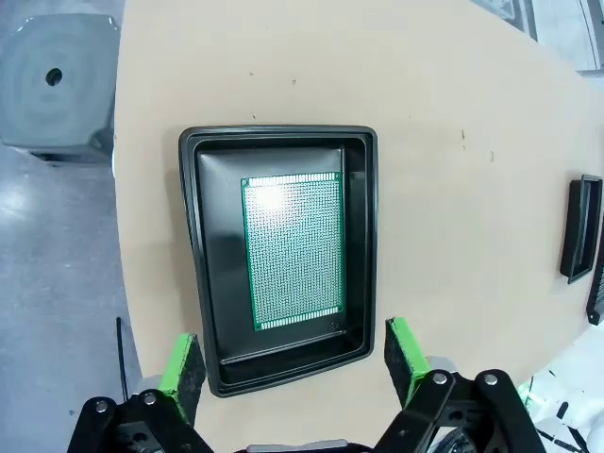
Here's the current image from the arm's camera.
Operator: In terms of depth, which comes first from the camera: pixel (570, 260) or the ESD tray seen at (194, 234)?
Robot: the ESD tray seen at (194, 234)
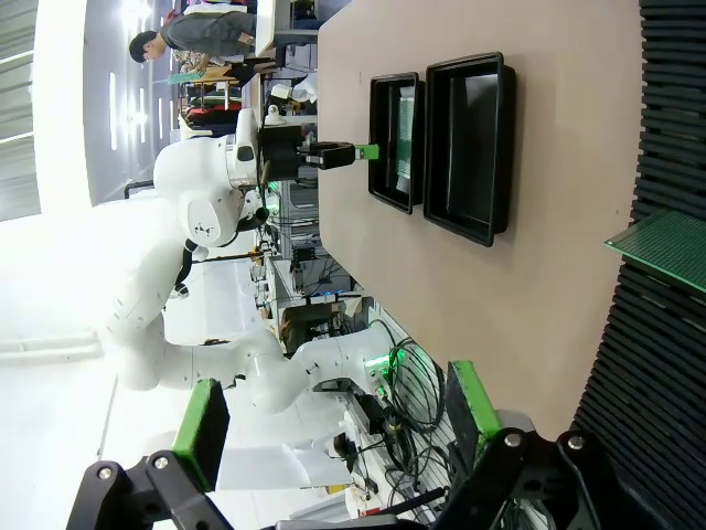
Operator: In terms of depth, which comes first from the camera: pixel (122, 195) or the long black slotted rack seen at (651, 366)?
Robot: the long black slotted rack seen at (651, 366)
